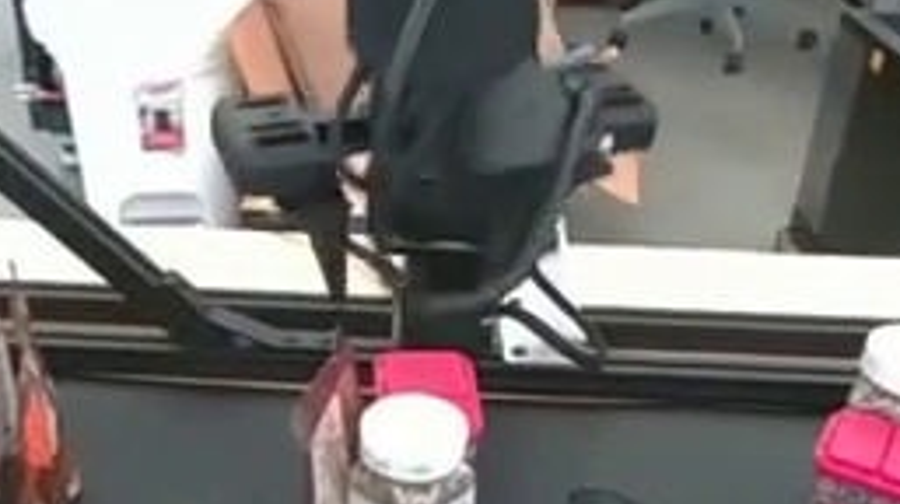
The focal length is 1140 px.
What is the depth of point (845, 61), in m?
2.383
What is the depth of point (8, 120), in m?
3.028
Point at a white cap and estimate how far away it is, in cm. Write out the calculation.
Position in the image: (414, 421)
Endpoints: (362, 439), (467, 439)
Apparent size = 467 - 362 = 105 px
Actual size ≈ 4.4 cm
Depth = focal length · actual size / apparent size = 1140 · 4.4 / 105 = 47.8 cm
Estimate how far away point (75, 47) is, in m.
2.392
